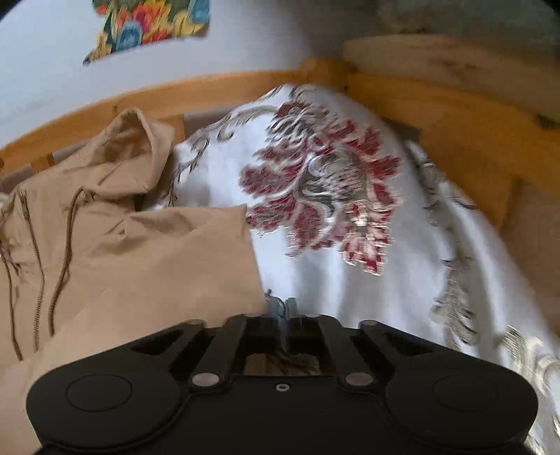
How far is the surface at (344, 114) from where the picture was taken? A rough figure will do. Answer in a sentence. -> I'd say 10 in.
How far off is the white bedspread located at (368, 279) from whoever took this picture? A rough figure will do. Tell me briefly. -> Close to 7 in.
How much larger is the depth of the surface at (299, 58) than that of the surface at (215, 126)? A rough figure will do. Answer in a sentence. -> The surface at (299, 58) sits 4 in further back.
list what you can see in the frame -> A beige cloth item with cords, a white cloth with a red floral pattern, a wooden frame, a bit of colorful decoration on the wall, and the black gripper.
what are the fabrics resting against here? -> They're draped against a wooden frame with a rail along the top.
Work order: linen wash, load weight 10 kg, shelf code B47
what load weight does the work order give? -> 10 kg
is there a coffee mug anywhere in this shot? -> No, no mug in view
